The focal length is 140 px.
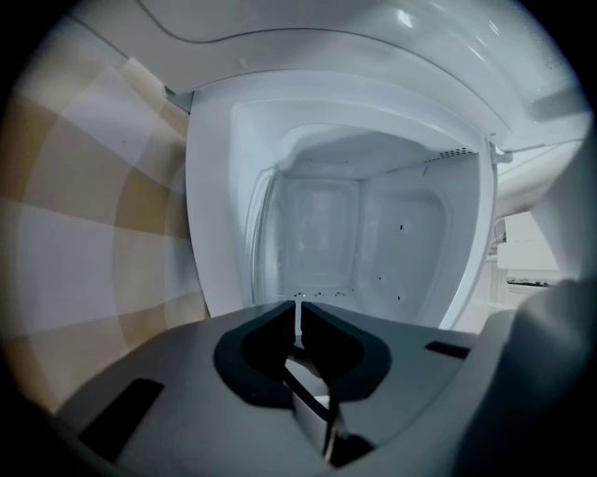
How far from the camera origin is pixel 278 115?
0.07 meters

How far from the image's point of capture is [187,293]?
0.268 feet

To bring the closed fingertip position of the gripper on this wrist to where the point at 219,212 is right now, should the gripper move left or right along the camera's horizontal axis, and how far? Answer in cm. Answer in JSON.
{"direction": "left", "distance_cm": 4.8}

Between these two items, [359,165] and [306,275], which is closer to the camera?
[359,165]

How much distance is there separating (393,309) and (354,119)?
10.50 inches

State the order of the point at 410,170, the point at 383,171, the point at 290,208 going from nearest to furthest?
the point at 410,170, the point at 383,171, the point at 290,208

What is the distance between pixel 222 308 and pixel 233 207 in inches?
2.62

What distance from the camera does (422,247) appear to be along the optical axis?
146mm

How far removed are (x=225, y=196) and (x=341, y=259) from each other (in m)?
0.34

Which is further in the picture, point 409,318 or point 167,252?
point 409,318

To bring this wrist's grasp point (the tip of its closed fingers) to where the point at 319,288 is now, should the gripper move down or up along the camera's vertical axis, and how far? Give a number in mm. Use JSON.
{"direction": "down", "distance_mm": 86}

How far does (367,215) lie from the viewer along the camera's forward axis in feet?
0.95

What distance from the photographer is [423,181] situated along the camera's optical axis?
0.12m

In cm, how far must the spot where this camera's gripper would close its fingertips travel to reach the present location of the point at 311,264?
25.1

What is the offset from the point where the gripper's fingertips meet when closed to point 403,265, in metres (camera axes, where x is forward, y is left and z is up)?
(0.079, -0.157, 0.007)

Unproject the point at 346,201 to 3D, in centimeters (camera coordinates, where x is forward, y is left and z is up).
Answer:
(32.2, -11.6, 8.4)

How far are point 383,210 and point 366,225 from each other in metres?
0.07

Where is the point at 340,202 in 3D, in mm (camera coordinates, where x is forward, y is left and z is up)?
(324, -103, 81)

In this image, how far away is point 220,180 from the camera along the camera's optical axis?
61 millimetres

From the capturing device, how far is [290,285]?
14.16 inches

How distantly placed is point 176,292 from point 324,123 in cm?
14.8

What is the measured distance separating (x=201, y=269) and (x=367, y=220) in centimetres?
30.8

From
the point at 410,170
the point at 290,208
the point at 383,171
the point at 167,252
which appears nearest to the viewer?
the point at 167,252

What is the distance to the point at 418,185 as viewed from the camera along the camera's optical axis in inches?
5.30

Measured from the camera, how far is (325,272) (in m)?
0.36

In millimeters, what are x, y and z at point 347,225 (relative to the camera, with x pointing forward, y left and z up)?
(335, -121, 26)
